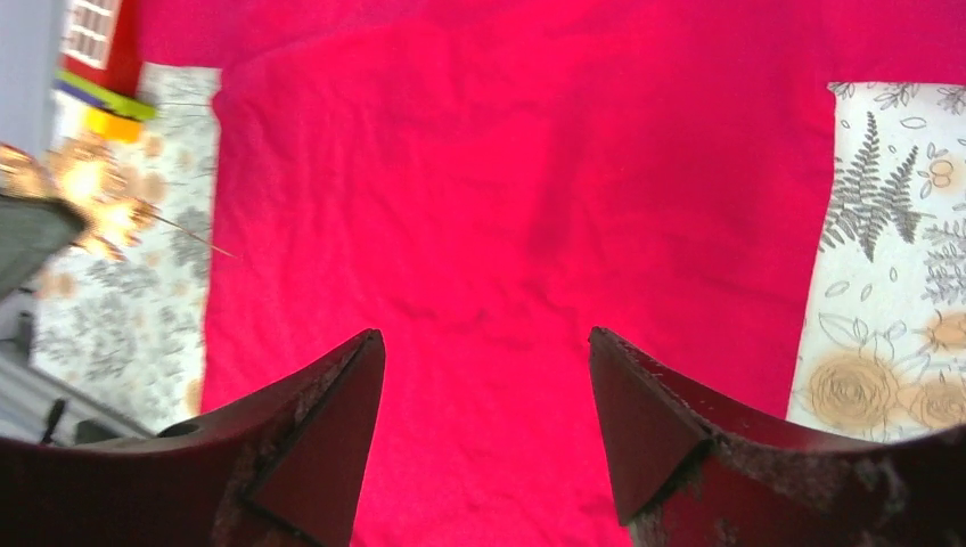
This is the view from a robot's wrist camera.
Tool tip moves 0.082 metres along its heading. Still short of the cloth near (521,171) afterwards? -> Yep
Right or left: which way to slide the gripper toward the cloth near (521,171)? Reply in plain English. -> Relative to the gripper, the cloth near (521,171) is on the right.
